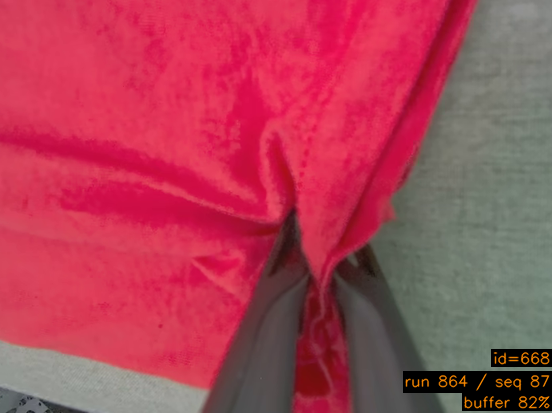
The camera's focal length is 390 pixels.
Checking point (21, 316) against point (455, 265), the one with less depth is point (455, 265).
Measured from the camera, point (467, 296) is 91 mm away.
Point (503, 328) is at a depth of 89 mm.
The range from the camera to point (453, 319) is 94 mm.
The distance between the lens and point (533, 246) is 82 mm.
